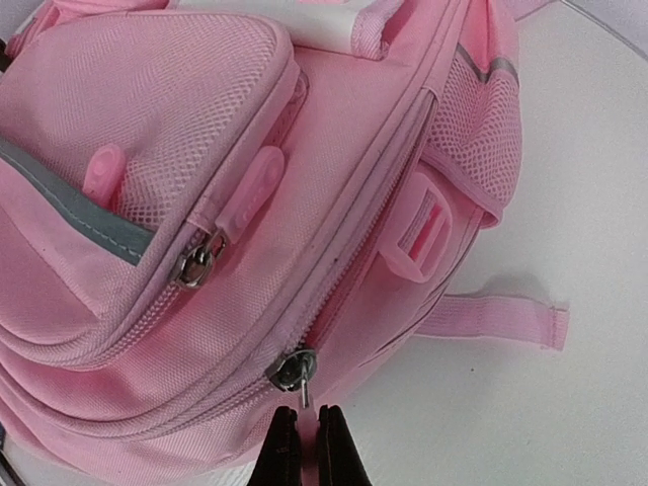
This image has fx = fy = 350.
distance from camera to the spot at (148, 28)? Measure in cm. about 13.7 cm
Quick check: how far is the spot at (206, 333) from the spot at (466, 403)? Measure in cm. about 16.2 cm
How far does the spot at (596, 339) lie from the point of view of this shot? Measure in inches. about 6.9 in
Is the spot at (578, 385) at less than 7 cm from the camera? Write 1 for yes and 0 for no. 0
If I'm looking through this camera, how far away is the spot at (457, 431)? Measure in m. about 0.174 m
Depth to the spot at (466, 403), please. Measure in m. about 0.178 m
